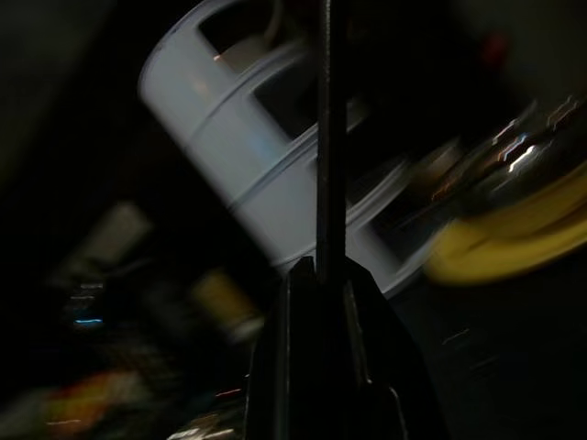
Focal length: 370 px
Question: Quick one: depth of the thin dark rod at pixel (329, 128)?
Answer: Around 88 mm.

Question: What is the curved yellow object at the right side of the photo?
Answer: It appears to be a banana, or a bunch of bananas.

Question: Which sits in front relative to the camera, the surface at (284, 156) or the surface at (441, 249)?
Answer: Going with the surface at (441, 249).

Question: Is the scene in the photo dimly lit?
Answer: Yes, the scene is dimly lit, with much of it in darkness.

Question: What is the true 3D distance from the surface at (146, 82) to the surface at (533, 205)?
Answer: Approximately 497 mm.

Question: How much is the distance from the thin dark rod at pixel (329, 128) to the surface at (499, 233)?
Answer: It comes to 300 mm.

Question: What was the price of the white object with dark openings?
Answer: The photo cannot show its price.

